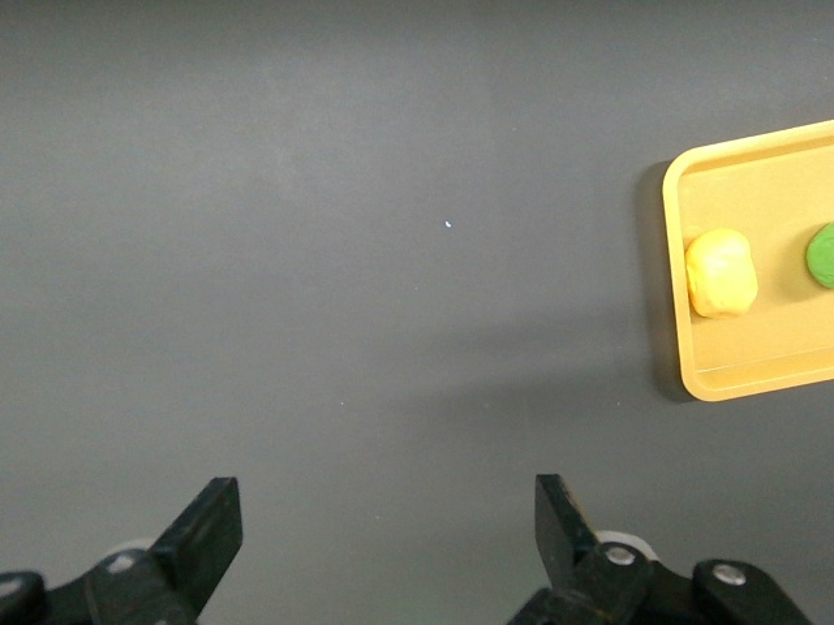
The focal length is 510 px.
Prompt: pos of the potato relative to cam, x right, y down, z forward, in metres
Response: (0.287, -0.044, 0.482)

